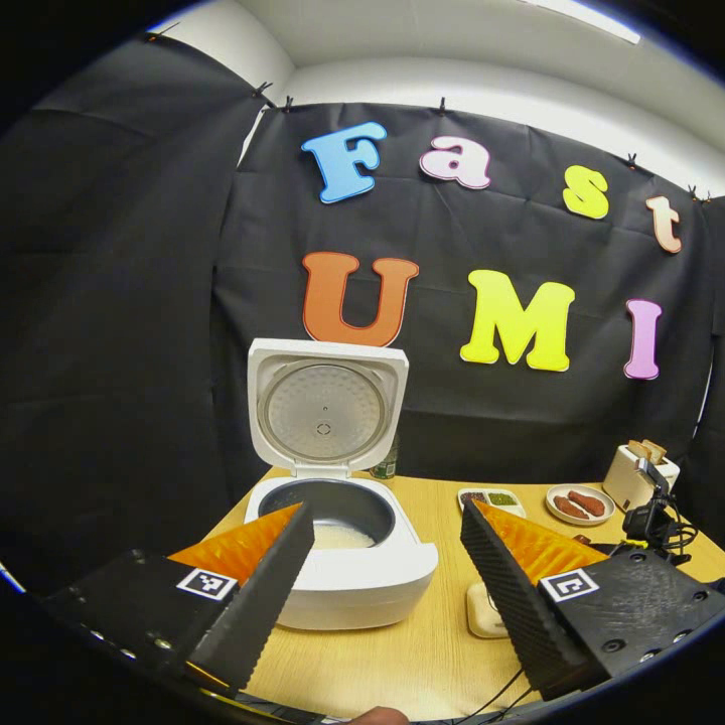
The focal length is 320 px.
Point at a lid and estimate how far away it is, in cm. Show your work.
Position in the image: (324, 386)
Endpoints: (248, 405), (400, 412)
Size in pixels = √((400 - 248)² + (412 - 405)²) = 152 px
Real size ≈ 22.1 cm
Distance = focal length × real size / size in pixels = 320 × 22.1 / 152 = 46.5 cm
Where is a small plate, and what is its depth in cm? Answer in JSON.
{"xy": [561, 489], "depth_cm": 70.6}
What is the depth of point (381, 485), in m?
0.483
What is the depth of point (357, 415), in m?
0.464
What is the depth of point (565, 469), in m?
0.878
